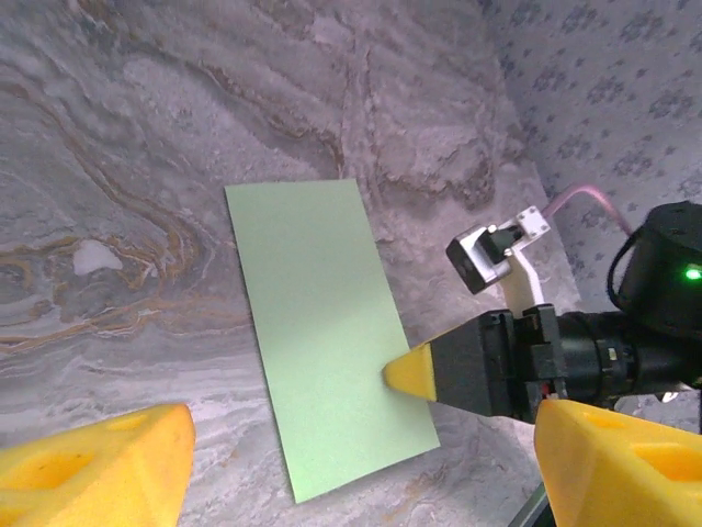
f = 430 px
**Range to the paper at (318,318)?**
29.8 centimeters

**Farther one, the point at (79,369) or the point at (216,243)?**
the point at (216,243)

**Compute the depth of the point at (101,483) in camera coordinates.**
6.3 centimeters

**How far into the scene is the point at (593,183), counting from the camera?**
62.3 centimeters

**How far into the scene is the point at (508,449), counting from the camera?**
40.4 centimeters

